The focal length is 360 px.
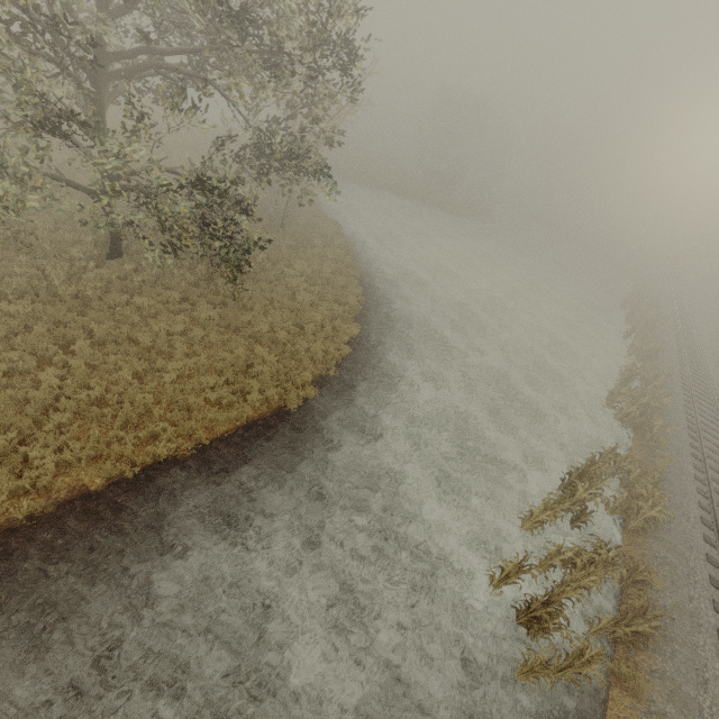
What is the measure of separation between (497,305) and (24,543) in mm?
26742

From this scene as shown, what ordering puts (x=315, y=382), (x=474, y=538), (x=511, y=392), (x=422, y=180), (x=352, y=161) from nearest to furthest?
(x=474, y=538) → (x=315, y=382) → (x=511, y=392) → (x=352, y=161) → (x=422, y=180)

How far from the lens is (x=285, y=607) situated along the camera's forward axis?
25.1 ft

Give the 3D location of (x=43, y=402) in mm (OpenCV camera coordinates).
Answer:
(-7732, 1057, 8789)

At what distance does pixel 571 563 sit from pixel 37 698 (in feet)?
39.6

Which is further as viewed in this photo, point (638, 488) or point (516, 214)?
point (516, 214)

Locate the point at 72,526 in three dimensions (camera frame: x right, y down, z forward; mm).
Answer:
(-5864, 3408, 7344)

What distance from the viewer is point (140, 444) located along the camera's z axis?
358 inches

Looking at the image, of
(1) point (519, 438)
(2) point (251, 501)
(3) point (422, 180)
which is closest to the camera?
(2) point (251, 501)

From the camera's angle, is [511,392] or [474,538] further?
[511,392]

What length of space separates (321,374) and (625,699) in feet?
38.3

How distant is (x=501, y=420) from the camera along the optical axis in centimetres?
1552

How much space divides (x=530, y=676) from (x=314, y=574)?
5141 mm

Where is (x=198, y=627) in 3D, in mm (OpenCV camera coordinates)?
(-3097, 5147, 6906)

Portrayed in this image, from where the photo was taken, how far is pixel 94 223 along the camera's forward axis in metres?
10.8

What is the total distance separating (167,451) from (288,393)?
155 inches

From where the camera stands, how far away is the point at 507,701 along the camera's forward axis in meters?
7.69

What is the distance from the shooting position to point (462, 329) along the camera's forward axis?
21.0m

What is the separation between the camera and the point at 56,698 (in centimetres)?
566

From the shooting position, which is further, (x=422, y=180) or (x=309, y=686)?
(x=422, y=180)
